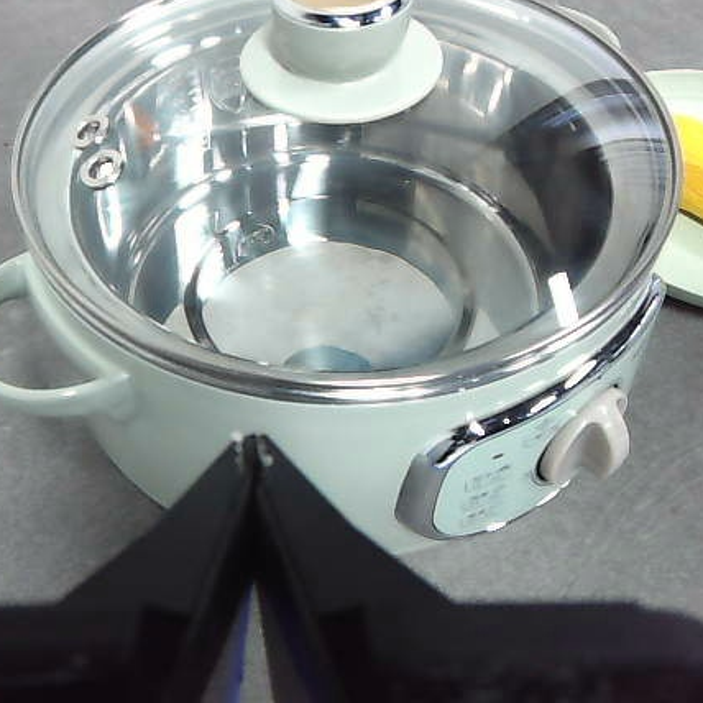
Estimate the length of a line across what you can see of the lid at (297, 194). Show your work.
Real span ≈ 22.8 cm
Endpoints: (37, 260), (657, 105)
Apparent span = √((657 − 37)² + (260 − 105)²) = 639 px
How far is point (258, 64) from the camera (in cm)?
26.1
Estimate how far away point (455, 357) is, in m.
0.214
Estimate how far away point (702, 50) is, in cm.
53.2
